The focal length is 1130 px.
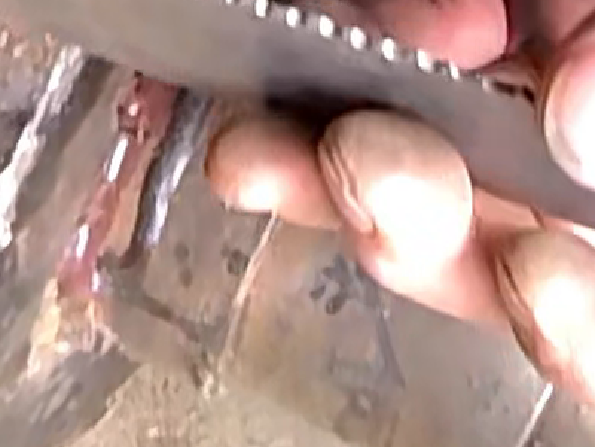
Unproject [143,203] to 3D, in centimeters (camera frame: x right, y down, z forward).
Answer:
(-3.0, -0.4, 22.9)

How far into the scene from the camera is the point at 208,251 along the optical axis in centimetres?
22.7

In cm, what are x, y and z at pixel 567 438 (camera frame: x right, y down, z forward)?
(5.4, 4.3, 22.6)

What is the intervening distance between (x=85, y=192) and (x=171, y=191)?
17 millimetres

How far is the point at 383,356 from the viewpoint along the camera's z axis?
228 millimetres

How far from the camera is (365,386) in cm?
23.2

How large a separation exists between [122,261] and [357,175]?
10.6cm

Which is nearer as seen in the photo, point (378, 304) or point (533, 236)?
point (533, 236)

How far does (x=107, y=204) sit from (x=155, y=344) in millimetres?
35

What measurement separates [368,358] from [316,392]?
1.7 cm

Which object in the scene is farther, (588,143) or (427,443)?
(427,443)

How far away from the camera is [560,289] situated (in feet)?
0.469

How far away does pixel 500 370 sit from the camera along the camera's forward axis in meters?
0.220

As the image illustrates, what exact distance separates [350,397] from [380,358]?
12 mm

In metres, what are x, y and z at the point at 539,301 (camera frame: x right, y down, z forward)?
(0.031, 0.010, 0.143)

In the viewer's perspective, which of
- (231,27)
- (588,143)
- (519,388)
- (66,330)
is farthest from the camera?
(66,330)

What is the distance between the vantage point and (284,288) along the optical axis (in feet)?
0.755

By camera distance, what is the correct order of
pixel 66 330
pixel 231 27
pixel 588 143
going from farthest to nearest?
pixel 66 330 > pixel 231 27 > pixel 588 143

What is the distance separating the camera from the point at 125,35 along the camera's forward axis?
0.535 feet

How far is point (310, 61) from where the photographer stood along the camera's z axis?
0.144 m

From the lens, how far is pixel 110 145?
0.739 ft

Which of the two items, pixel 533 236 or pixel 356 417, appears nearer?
pixel 533 236

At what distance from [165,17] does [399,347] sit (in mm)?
99
